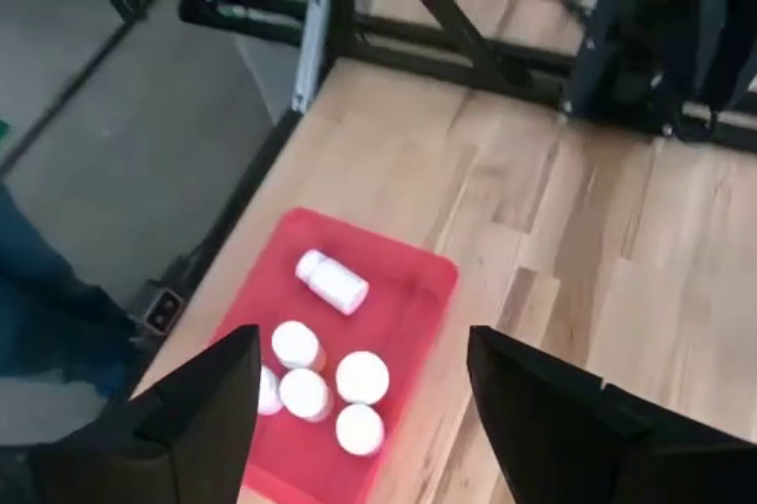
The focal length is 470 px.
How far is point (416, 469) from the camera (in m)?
0.43
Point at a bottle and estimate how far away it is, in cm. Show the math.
Pixel: (329, 278)
Edges: (301, 257), (361, 303)
Span in pixels = sqrt((361 - 301)^2 + (303 - 257)^2) = 76 px
Actual span ≈ 7.8 cm
Distance = focal length * actual span / span in pixels = 470 * 7.8 / 76 = 48.2 cm
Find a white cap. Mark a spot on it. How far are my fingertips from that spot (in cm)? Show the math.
Where the fingertips would meet: pixel (373, 341), depth ≈ 10.9 cm
White cap: pixel (358, 427), depth ≈ 38.3 cm
Ahead = object depth - fingertip depth = 38.3 - 10.9 = 27.4 cm
Right of the fingertips ≈ 1.5 cm
Down from the fingertips ≈ 11.7 cm
Total distance = sqrt(ahead^2 + right^2 + down^2) = sqrt(27.4^2 + 1.5^2 + 11.7^2) = 29.8 cm
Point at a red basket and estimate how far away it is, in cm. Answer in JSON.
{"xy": [304, 472], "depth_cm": 44.0}
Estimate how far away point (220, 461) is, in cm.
7.7
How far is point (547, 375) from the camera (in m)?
0.08
